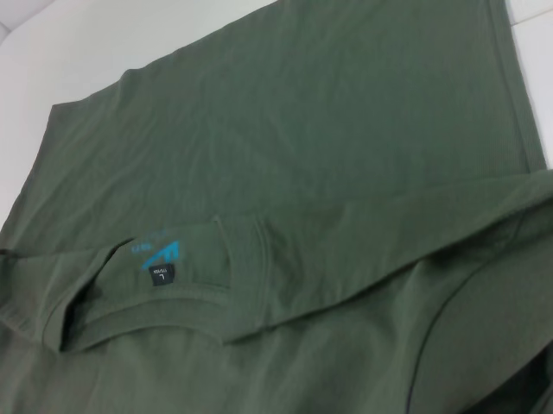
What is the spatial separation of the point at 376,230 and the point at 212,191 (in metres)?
0.15

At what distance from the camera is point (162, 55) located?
0.60m

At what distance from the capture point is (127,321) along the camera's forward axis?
361 mm

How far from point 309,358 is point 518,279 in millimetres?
105

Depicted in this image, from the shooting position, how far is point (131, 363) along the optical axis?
1.101ft

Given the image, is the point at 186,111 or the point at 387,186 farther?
the point at 186,111

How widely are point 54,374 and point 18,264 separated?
0.531 ft

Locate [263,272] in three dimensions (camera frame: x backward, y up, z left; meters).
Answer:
(-0.314, -0.038, 0.011)

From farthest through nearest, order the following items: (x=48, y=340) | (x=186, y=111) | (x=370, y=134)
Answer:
(x=186, y=111) → (x=48, y=340) → (x=370, y=134)

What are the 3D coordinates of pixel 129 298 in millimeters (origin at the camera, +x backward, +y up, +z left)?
(-374, -63, 108)

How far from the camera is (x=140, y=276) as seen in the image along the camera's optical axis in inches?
15.03

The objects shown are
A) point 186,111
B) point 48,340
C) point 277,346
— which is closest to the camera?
point 277,346

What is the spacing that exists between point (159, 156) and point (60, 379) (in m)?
0.20

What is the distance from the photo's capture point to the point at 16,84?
2.802ft

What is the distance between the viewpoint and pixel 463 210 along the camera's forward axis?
26.2cm

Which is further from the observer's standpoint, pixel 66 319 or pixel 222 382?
pixel 66 319

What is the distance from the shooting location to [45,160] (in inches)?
24.03

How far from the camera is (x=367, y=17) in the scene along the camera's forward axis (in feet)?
1.33

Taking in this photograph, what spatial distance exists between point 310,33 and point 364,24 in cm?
5.5

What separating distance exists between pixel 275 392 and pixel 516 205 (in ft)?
0.49

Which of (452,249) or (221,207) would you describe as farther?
(221,207)

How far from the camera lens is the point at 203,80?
50.4 cm

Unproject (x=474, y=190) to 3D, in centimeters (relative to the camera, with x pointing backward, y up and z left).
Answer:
(-26.6, 1.0, -9.7)
